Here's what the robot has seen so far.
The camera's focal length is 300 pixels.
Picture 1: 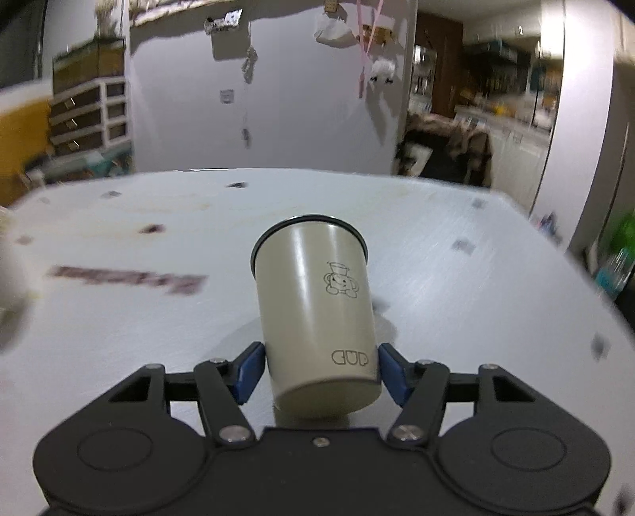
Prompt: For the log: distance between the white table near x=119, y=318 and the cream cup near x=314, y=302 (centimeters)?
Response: 20 cm

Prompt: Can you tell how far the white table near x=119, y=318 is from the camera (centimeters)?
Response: 21 cm

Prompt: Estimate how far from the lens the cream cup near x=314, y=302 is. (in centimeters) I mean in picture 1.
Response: 13 cm

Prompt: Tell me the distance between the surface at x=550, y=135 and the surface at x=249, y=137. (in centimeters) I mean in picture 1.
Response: 174 cm

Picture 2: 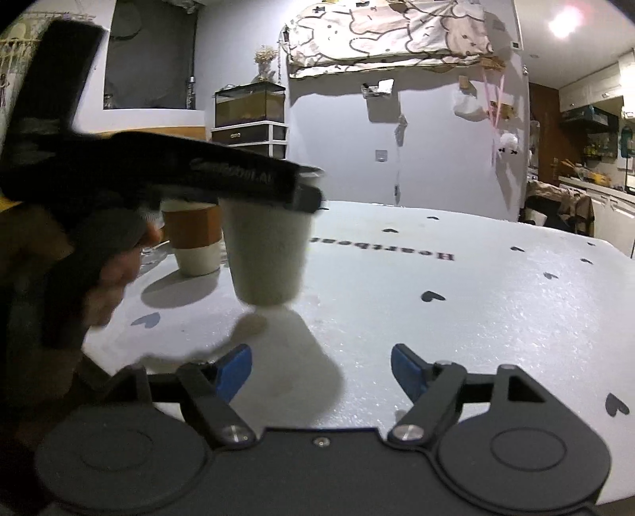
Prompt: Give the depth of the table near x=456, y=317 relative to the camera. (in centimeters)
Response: 25 cm

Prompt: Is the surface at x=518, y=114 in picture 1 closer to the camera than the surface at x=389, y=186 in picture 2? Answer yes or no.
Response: No

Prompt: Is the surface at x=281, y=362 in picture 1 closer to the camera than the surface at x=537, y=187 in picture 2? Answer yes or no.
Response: Yes

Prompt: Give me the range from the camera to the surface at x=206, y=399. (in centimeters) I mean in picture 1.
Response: 7 cm

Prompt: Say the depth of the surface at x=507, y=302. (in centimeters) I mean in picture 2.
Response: 27 cm

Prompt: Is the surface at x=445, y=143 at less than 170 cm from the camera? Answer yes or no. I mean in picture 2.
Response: Yes

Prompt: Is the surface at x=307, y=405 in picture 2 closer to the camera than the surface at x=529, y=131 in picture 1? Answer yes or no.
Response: Yes

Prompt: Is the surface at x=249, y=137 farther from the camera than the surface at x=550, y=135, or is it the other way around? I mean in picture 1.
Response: The surface at x=550, y=135

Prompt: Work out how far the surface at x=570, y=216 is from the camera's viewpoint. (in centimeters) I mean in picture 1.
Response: 118 cm

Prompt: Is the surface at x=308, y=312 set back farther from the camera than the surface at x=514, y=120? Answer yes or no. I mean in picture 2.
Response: No

